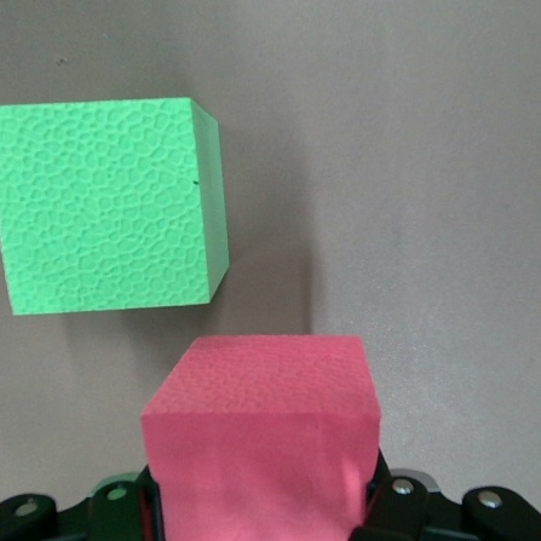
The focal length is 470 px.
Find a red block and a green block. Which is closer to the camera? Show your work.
Red block: pixel (264, 449), depth ≈ 11.6 cm
Green block: pixel (101, 206), depth ≈ 13.7 cm
Depths: 11.6 < 13.7
Closer to the camera: red block
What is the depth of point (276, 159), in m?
0.20
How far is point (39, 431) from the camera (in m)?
0.21
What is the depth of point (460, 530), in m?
0.10
